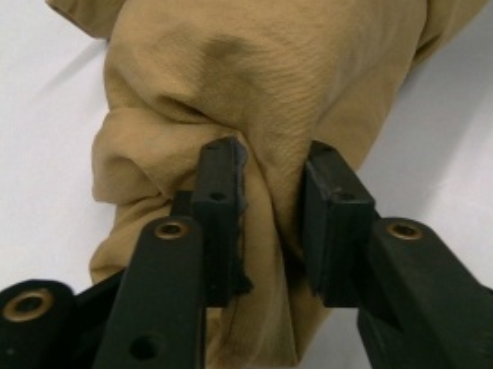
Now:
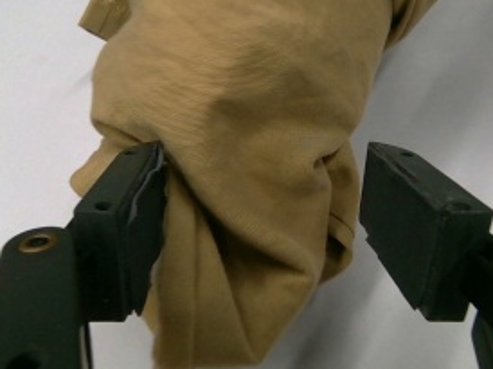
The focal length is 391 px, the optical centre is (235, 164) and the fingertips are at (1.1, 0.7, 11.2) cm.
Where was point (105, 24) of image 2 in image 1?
[76, 3]
